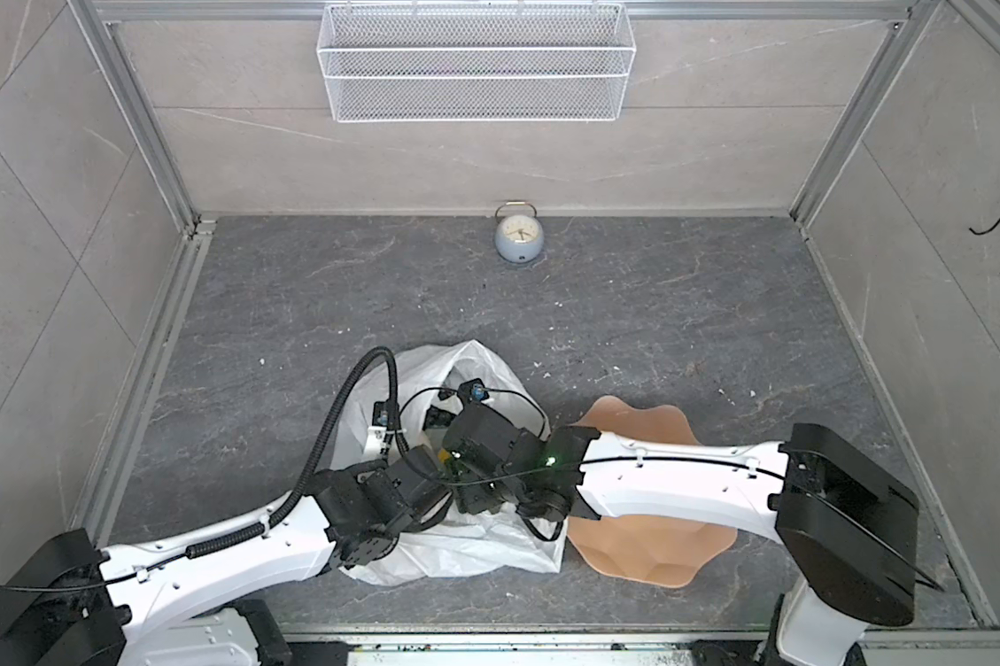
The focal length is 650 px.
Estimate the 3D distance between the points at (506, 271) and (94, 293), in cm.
65.9
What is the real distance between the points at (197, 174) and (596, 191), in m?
0.746
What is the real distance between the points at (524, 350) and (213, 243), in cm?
60.9
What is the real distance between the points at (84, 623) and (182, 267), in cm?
86.9
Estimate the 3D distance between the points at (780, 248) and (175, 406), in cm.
107.3
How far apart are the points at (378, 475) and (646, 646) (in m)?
0.418
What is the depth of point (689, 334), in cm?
106.5
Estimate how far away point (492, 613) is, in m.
0.798
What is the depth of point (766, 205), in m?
1.264
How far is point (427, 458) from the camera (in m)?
0.647
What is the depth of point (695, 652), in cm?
76.5
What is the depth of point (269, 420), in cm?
96.5
